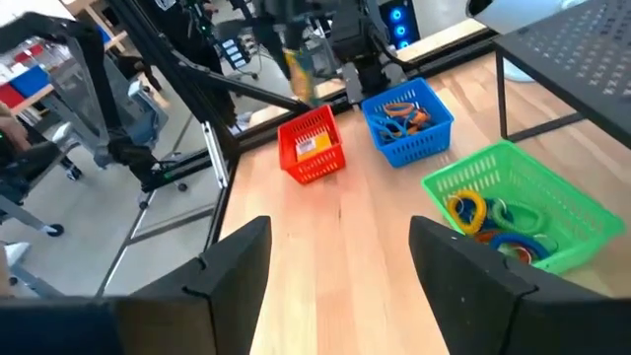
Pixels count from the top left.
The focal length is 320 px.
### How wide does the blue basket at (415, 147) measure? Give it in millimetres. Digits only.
115

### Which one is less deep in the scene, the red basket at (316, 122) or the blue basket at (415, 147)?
blue basket

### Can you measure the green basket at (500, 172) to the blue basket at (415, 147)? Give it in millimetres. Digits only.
118

